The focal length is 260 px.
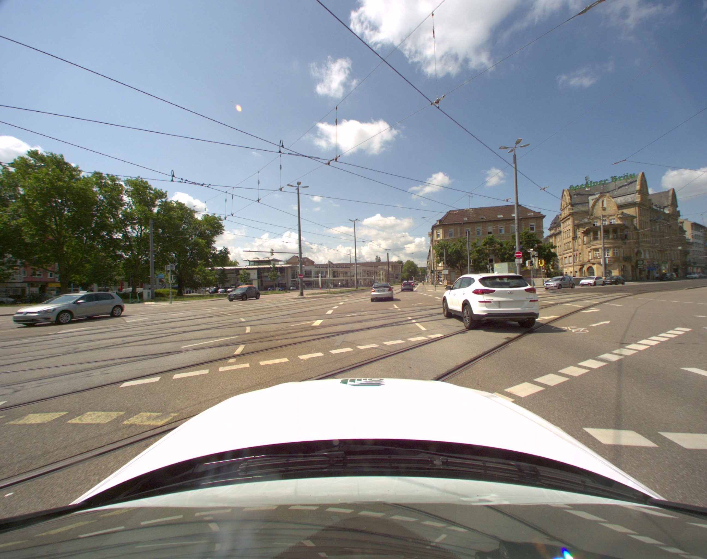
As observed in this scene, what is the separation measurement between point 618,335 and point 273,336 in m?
8.79

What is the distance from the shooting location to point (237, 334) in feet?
26.7

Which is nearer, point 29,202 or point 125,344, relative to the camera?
point 125,344

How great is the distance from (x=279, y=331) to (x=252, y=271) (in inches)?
2982

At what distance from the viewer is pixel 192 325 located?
34.1ft

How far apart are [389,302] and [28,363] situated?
14.8 m

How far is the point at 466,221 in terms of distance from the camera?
65468 mm

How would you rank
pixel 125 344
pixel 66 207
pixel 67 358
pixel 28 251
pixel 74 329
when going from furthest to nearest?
pixel 28 251 → pixel 66 207 → pixel 74 329 → pixel 125 344 → pixel 67 358

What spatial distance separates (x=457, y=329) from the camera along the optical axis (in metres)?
7.63

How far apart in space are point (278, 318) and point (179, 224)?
4387 cm

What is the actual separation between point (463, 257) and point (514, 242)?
10445mm

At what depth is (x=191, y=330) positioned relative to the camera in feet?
30.1

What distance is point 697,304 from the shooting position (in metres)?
12.4

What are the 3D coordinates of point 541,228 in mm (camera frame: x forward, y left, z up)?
(61800, -42754, 11367)

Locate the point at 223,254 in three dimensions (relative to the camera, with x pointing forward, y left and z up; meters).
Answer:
(55.91, 28.61, 4.82)

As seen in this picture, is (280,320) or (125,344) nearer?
(125,344)

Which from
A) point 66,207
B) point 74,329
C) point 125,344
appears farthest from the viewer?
point 66,207

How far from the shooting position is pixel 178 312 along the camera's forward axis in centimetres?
1668

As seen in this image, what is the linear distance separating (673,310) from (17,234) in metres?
61.3

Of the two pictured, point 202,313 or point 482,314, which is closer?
point 482,314

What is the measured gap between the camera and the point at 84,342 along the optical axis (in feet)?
24.7

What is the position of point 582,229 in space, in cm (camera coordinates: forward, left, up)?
(6508, -5520, 1165)

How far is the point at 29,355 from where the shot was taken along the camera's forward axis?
626 centimetres
